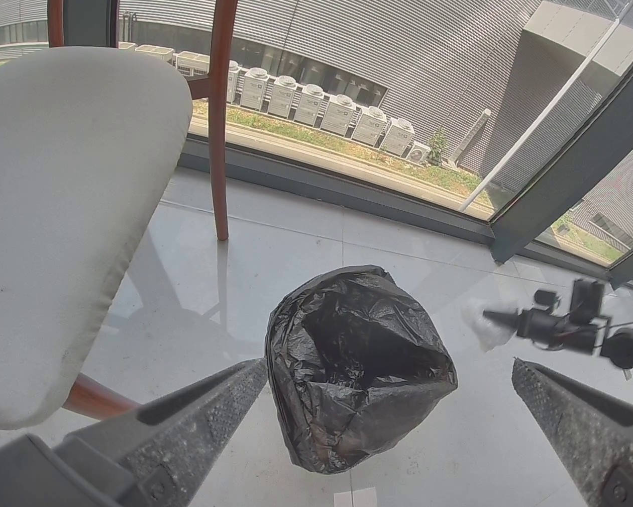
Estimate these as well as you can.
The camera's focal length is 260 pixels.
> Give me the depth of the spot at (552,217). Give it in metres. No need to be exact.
I'd estimate 0.65 metres.
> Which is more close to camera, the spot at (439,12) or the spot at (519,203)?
Should be the spot at (439,12).
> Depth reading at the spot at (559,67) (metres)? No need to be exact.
About 0.40 metres from the camera.
